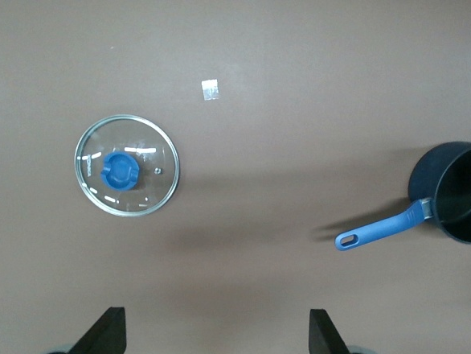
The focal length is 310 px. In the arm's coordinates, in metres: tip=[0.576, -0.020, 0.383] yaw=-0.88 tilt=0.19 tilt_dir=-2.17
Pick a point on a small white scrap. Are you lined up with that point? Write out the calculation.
Small white scrap: at (210, 90)
Where the gripper would land: (220, 173)
Gap right in the picture ≈ -0.013 m
Gap up in the picture ≈ 0.135 m
Picture right, in the arm's axes = (cos(yaw), sin(yaw)) = (cos(-0.88), sin(-0.88)) = (0.637, -0.771)
Picture up, in the arm's axes = (-sin(yaw), cos(yaw)) = (0.771, 0.637)
Move = gap right · picture right + gap up · picture up = -0.013 · (0.637, -0.771) + 0.135 · (0.771, 0.637) = (0.096, 0.096) m
Goal = tip + move = (0.576, -0.020) + (0.096, 0.096) = (0.672, 0.076) m
Length of the move = √(0.096² + 0.096²) = 0.136 m
Lined up (within 0.02 m)? 0.136 ≥ 0.02, so no
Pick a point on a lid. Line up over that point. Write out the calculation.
Lid: at (127, 177)
Where the gripper would land: (220, 173)
Gap right in the picture ≈ -0.143 m
Gap up in the picture ≈ 0.007 m
Picture right, in the arm's axes = (cos(yaw), sin(yaw)) = (cos(-0.88), sin(-0.88)) = (0.637, -0.771)
Picture up, in the arm's axes = (-sin(yaw), cos(yaw)) = (0.771, 0.637)
Move = gap right · picture right + gap up · picture up = -0.143 · (0.637, -0.771) + 0.007 · (0.771, 0.637) = (-0.086, 0.115) m
Goal = tip + move = (0.576, -0.020) + (-0.086, 0.115) = (0.490, 0.095) m
Length of the move = √((-0.086)² + 0.115²) = 0.144 m
Lined up before the move (within 0.02 m)? 0.144 ≥ 0.02, so no
